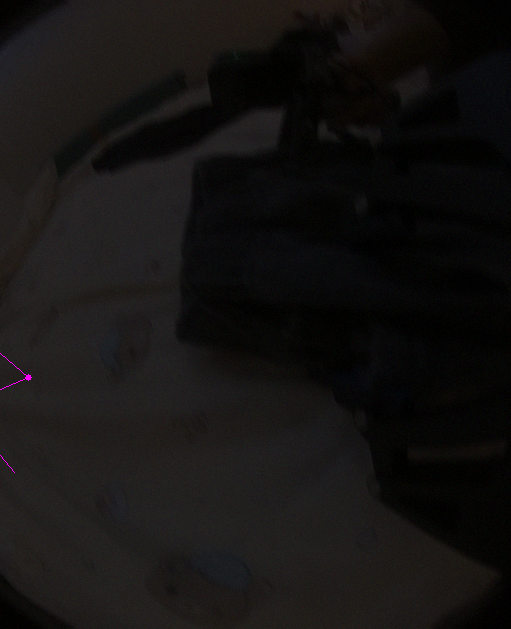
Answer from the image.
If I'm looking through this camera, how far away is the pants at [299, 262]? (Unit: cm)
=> 9.8
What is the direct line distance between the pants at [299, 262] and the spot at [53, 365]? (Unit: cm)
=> 22.1
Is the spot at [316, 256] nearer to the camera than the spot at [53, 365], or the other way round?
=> spot at [316, 256]
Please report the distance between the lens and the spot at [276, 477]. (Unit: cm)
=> 8.8
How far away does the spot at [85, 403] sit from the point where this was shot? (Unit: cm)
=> 13.1
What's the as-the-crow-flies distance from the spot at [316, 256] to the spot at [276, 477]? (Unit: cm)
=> 9.7
